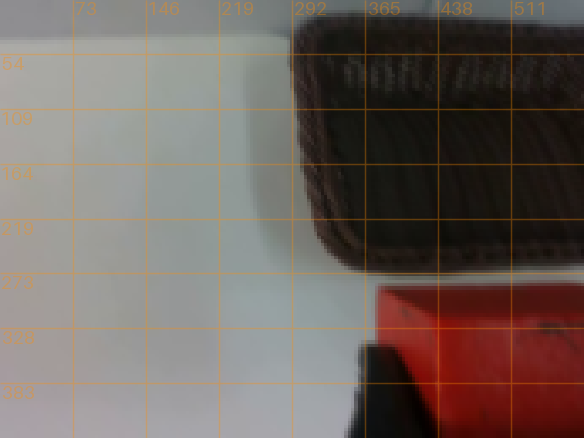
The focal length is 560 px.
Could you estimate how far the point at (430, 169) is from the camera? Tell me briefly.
It's 41.8 centimeters away.

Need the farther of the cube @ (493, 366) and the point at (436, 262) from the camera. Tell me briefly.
I think the point at (436, 262).

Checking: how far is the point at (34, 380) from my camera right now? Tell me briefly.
Approximately 32.8 centimeters.

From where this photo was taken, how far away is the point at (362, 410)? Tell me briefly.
About 8.5 centimeters.

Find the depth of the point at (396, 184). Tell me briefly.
I'd estimate 40.7 centimeters.

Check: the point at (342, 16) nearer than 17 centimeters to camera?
no

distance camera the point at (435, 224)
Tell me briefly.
Estimated at 39.8 centimeters.

